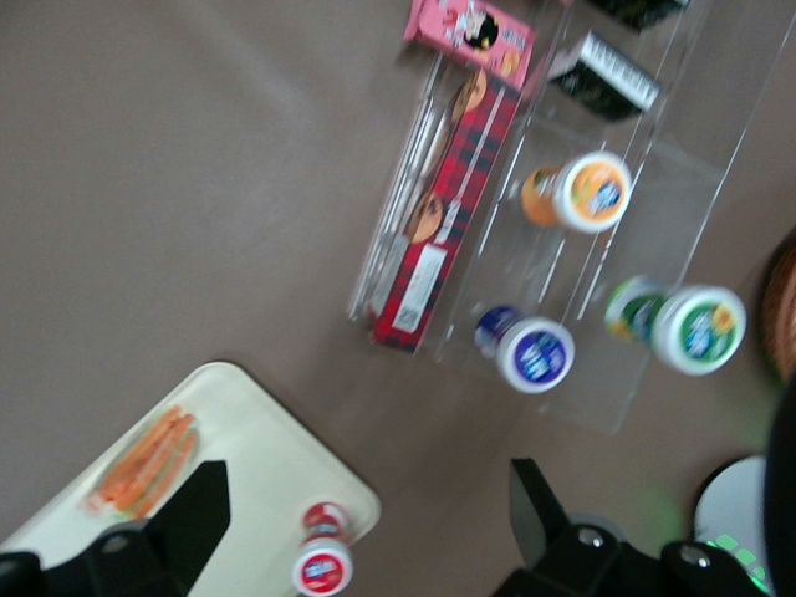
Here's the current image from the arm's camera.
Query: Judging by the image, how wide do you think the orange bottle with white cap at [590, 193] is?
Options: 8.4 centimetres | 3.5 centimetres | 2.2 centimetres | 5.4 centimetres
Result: 5.4 centimetres
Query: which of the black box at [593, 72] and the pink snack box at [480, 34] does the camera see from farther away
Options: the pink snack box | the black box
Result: the pink snack box
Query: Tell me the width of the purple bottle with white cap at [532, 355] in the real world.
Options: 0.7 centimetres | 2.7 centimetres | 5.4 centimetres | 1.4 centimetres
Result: 5.4 centimetres
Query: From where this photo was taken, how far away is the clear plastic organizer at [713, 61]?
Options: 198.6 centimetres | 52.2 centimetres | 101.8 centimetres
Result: 52.2 centimetres
